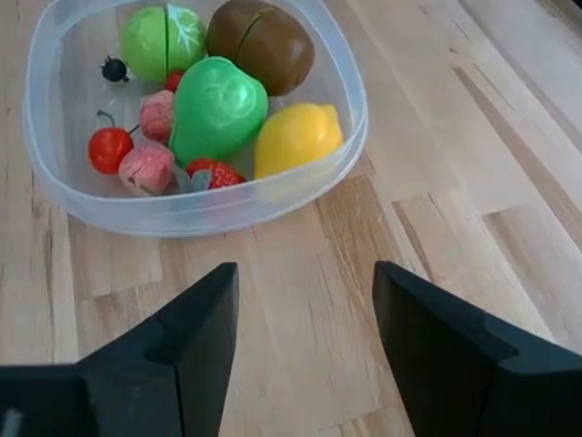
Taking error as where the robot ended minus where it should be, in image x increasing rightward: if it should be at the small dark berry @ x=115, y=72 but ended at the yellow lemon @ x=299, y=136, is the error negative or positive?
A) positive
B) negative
A
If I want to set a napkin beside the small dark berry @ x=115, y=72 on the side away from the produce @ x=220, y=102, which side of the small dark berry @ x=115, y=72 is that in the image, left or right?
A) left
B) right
A
